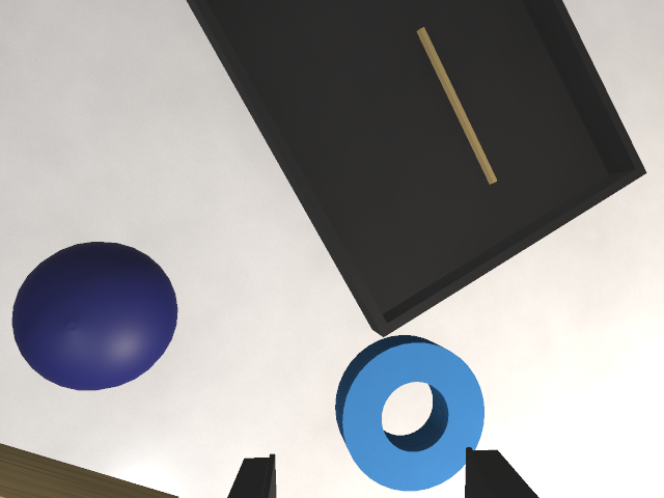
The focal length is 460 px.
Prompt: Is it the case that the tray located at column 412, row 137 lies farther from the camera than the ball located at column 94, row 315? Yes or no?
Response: yes

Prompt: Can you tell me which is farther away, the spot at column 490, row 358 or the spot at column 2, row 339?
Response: the spot at column 490, row 358

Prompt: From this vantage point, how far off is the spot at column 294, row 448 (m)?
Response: about 0.220 m

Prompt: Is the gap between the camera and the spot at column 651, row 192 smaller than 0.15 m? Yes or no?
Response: no

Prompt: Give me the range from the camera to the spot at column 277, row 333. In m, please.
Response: about 0.218 m

